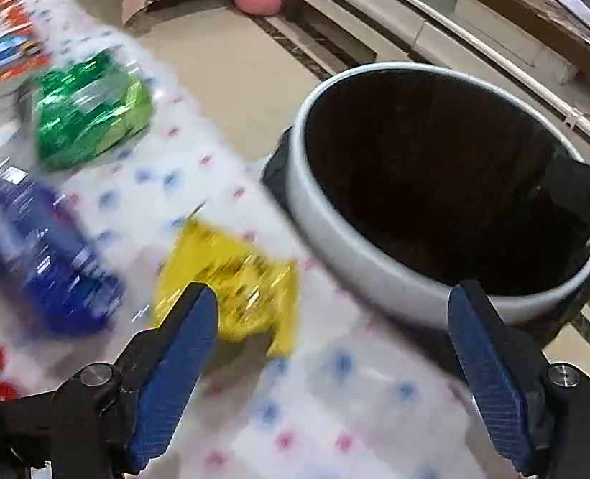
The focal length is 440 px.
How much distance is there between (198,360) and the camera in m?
0.107

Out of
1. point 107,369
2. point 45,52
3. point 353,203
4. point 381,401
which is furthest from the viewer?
point 353,203

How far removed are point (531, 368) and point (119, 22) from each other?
1.496 meters

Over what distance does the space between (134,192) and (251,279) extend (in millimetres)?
109

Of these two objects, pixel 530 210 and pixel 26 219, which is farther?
pixel 530 210

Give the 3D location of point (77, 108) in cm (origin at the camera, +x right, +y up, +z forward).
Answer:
(-13.0, 7.2, 23.2)

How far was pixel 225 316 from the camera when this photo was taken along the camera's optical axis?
152mm

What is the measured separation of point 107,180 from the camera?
232 mm

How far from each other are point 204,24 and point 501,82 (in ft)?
3.073

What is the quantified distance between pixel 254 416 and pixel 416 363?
77mm

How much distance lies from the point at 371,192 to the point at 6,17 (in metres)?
0.353

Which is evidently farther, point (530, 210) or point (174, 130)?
point (530, 210)

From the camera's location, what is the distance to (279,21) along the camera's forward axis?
1348 mm

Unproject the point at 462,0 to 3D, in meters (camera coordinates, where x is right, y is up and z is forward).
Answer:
(0.373, 0.528, 0.836)

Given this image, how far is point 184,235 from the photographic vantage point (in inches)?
6.79

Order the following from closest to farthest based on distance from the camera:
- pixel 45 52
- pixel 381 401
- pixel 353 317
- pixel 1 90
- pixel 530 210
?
pixel 381 401, pixel 353 317, pixel 1 90, pixel 45 52, pixel 530 210

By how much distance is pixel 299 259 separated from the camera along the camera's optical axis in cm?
21.4

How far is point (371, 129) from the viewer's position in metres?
0.324

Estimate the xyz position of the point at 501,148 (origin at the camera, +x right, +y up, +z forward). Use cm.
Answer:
(15.8, 6.7, 30.9)

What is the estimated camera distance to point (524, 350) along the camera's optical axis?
8.4 cm

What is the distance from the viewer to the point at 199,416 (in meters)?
0.171

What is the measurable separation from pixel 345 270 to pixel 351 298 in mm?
14

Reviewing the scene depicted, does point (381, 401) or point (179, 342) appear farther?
point (381, 401)
